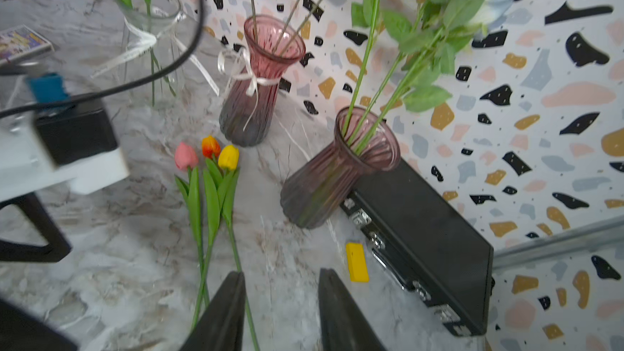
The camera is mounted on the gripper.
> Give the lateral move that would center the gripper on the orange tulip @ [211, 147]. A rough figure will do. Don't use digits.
Left: thirteen centimetres.
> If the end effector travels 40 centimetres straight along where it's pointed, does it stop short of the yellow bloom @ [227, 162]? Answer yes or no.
No.
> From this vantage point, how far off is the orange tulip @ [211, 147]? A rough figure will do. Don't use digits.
Forty-three centimetres.
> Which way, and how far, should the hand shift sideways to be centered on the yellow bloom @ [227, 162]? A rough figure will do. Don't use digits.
Left: ten centimetres.
